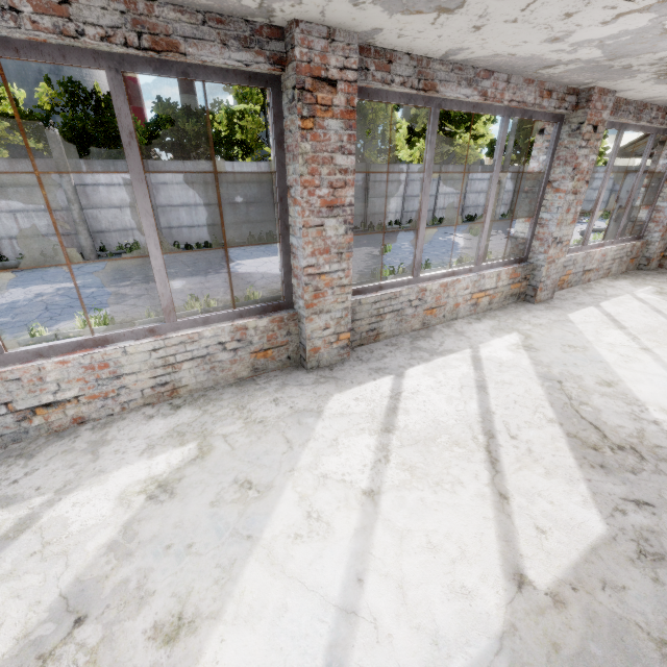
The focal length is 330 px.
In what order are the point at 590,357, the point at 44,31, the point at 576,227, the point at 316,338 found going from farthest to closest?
the point at 576,227 → the point at 590,357 → the point at 316,338 → the point at 44,31

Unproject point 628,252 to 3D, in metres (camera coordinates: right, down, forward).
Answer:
(6.72, -1.84, 7.59)

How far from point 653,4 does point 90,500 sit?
5.35 metres

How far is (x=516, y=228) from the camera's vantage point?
5965mm

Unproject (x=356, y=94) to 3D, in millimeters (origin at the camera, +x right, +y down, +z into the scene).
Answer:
(213, -2170, 3025)

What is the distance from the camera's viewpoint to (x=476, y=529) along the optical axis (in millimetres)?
2219

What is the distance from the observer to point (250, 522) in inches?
89.0

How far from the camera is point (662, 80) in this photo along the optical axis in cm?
432

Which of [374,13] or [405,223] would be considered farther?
[405,223]

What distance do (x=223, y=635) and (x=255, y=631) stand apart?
0.16 m

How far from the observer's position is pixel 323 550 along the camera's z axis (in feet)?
6.88

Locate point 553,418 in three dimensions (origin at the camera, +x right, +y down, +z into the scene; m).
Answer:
(2.13, 0.82, 3.22)

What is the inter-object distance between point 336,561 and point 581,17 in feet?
14.0

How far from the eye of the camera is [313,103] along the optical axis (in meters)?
2.87

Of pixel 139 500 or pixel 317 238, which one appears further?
pixel 317 238

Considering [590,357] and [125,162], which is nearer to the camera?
[590,357]

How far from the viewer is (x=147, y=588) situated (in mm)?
1905

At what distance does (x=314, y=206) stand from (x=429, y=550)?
2938 mm

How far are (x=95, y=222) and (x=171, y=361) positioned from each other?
1478 cm

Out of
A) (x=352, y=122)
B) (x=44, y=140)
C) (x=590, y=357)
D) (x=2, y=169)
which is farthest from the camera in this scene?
(x=44, y=140)

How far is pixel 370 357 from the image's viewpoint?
4254 millimetres

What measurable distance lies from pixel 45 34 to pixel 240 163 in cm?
1583

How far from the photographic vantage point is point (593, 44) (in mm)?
3088
